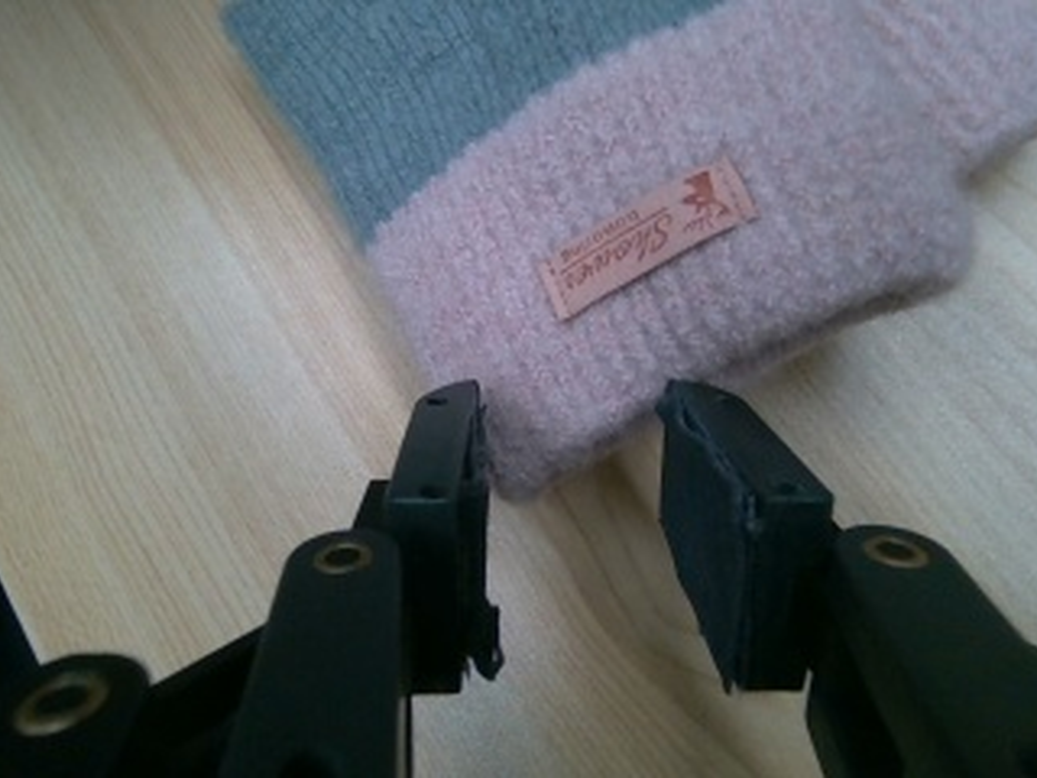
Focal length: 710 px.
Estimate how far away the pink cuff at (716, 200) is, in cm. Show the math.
True size ≈ 8.9 cm
Edges: (416, 351), (912, 103)
Size in pixels = sqrt((912 - 416)^2 + (351 - 103)^2) = 555 px
Distance = focal length * true size / size in pixels = 710 * 8.9 / 555 = 11.4 cm
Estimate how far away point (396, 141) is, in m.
0.132
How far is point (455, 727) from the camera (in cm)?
12.5
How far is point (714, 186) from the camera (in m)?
0.107
